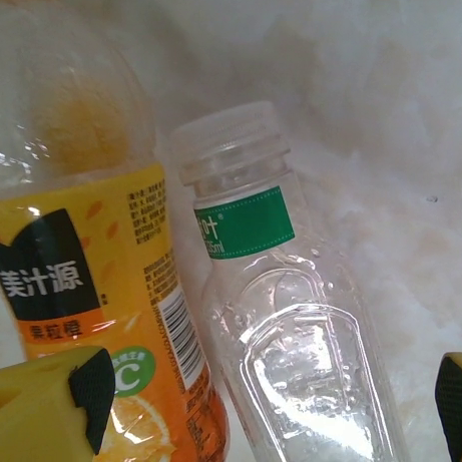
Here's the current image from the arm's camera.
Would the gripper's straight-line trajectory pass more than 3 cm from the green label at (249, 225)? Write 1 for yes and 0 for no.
0
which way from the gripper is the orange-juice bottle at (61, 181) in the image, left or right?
left
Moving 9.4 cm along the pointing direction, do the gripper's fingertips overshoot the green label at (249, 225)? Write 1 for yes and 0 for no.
1
